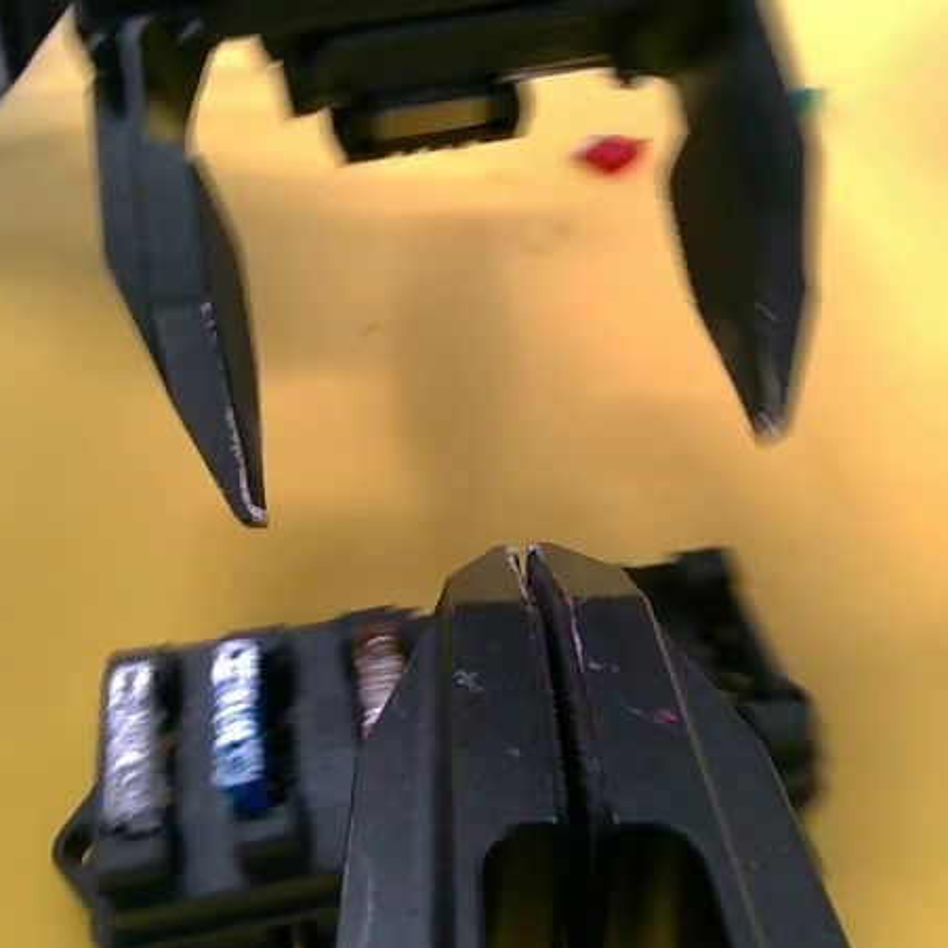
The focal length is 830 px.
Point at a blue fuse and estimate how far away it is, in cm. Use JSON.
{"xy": [238, 768], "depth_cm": 10.7}
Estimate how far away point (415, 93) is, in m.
0.138
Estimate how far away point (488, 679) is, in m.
0.067
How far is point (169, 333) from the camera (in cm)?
10.5
